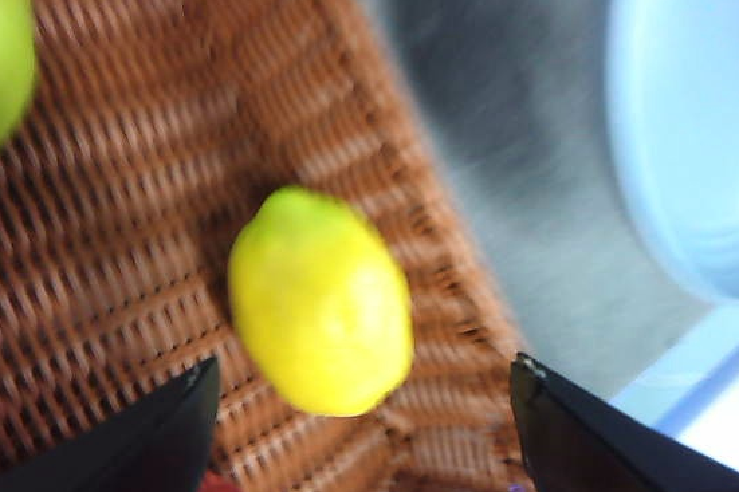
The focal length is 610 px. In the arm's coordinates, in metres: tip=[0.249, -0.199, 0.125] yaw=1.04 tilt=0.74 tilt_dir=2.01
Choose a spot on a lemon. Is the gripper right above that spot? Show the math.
Lemon: pixel (319, 302)
Going straight down, the gripper lands at: (274, 381)
Error right in the picture ≈ 0.007 m
Error up in the picture ≈ 0.023 m
Picture right, in the arm's axes = (cos(yaw), sin(yaw)) = (cos(1.04), sin(1.04)) = (0.506, 0.862)
Picture up, in the arm's axes = (-sin(yaw), cos(yaw)) = (-0.862, 0.506)
Move = error right · picture right + error up · picture up = 0.007 · (0.506, 0.862) + 0.023 · (-0.862, 0.506) = (-0.016, 0.018) m
New position = tip + move = (0.249, -0.199) + (-0.016, 0.018) = (0.233, -0.181) m
Length of the move = √((-0.016)² + 0.018²) = 0.024 m
Lined up (within 0.02 m)? 0.024 ≥ 0.02, so no
